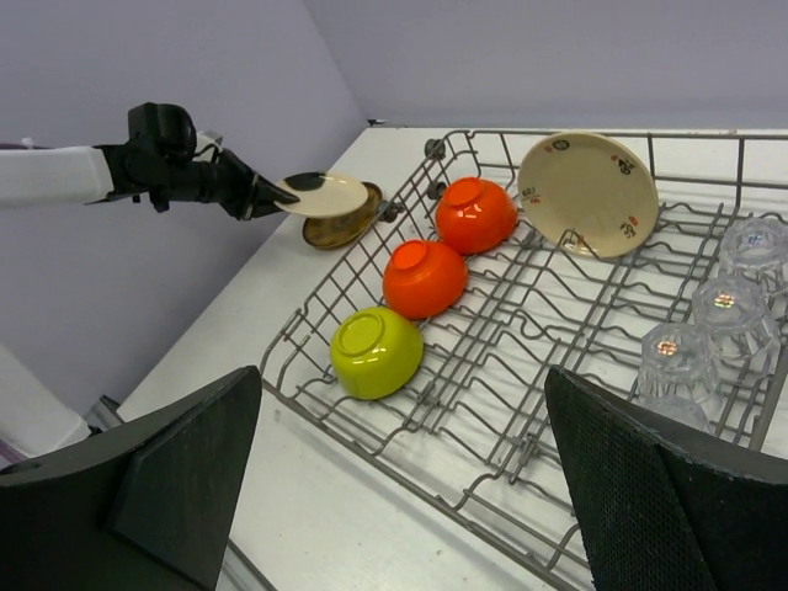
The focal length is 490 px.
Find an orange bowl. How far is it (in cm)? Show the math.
Location: (425, 276)
Opposite edges: (383, 280), (467, 280)
Size in pixels = 467 - 383 = 84 px
Actual size ~ 10.2 cm
Depth = focal length * actual size / size in pixels = 490 * 10.2 / 84 = 59.5 cm
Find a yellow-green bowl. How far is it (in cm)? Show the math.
Location: (376, 345)
Opposite edges: (342, 385), (406, 320)
Size in pixels = sqrt((406 - 342)**2 + (385 - 320)**2) = 91 px
Actual size ~ 10.1 cm
Depth = focal length * actual size / size in pixels = 490 * 10.1 / 91 = 54.4 cm
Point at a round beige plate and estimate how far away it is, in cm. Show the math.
Location: (584, 184)
Opposite edges: (518, 180), (657, 207)
Size in pixels = sqrt((657 - 518)**2 + (207 - 180)**2) = 142 px
Actual size ~ 14.8 cm
Depth = focal length * actual size / size in pixels = 490 * 14.8 / 142 = 51.1 cm
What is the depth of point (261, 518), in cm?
52.4
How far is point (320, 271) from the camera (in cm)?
75.5
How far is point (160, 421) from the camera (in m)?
0.10
